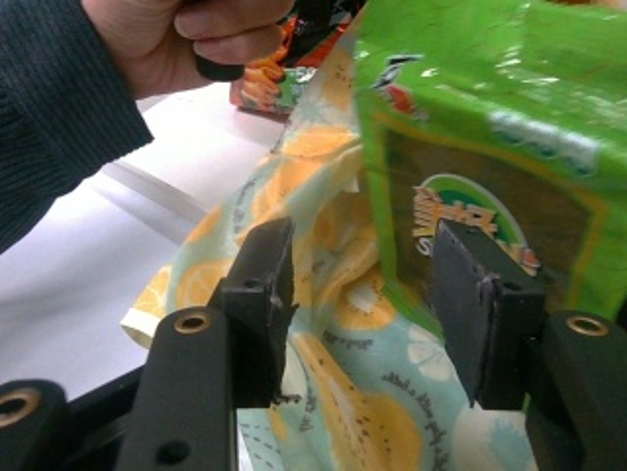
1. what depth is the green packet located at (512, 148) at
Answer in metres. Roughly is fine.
It's roughly 0.12 metres from the lens.
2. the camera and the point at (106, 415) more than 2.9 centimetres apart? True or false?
true
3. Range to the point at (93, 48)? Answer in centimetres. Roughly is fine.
Its depth is about 19 centimetres.
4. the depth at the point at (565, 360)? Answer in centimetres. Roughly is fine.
The point at (565, 360) sits about 6 centimetres away.
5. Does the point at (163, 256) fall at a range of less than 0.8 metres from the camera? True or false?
true
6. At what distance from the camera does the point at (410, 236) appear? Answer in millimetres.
187 millimetres.
